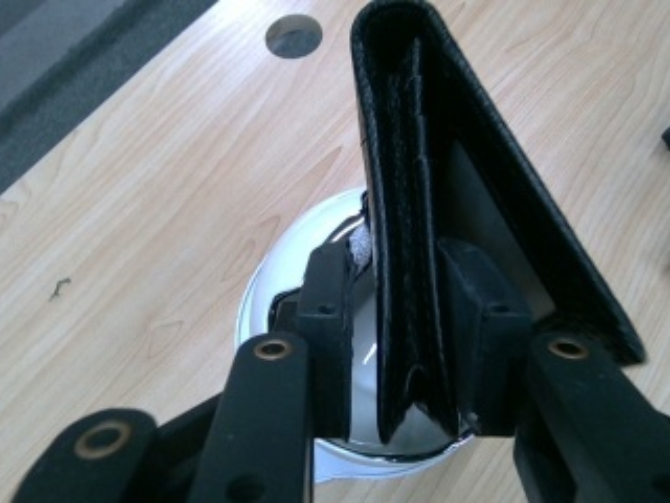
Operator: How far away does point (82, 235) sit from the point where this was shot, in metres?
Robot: Roughly 0.34 m
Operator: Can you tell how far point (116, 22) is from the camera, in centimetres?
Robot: Roughly 119 cm
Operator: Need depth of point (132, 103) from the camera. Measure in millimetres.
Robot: Roughly 374 mm
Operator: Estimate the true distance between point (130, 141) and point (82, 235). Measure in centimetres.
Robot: Roughly 8 cm
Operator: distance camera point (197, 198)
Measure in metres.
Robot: Roughly 0.34 m
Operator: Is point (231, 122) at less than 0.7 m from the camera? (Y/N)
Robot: Y
